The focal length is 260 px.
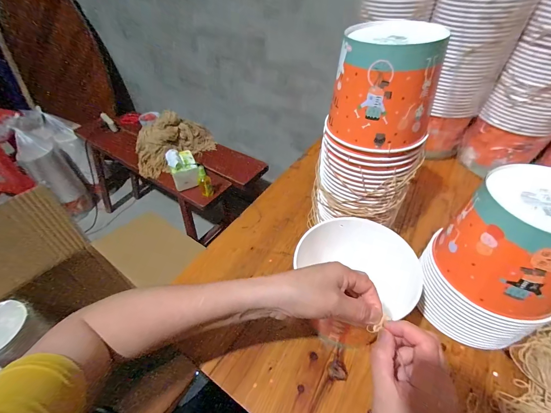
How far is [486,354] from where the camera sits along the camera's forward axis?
38.9 centimetres

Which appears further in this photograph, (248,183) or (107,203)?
(107,203)

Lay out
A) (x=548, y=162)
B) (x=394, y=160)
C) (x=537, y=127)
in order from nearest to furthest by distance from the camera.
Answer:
(x=394, y=160), (x=537, y=127), (x=548, y=162)

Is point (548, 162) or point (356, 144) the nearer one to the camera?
point (356, 144)

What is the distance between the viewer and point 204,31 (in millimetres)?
1099

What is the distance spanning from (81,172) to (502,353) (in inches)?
65.85

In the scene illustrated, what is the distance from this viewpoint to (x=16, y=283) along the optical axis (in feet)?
2.341

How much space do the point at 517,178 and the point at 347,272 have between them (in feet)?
0.837

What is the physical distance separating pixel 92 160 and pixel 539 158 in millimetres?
1715

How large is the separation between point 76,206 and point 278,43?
1.305 m

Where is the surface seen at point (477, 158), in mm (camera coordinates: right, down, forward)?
(509, -121, 658)

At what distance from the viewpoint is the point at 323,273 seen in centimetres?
27.0

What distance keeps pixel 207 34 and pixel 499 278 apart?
126.0 cm

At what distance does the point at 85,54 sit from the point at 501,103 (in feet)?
5.123

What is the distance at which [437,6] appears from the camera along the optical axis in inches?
21.25

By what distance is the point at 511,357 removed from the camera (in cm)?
38.1

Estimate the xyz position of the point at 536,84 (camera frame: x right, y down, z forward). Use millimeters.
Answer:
(511, -239, 513)

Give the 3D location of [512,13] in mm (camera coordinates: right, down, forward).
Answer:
(434, -353, 479)

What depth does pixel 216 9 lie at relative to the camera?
3.362 feet

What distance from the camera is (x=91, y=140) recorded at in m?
1.307

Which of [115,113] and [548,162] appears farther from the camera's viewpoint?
[115,113]

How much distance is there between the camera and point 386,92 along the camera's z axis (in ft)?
1.106

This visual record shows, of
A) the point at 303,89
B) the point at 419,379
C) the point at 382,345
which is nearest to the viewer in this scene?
the point at 419,379
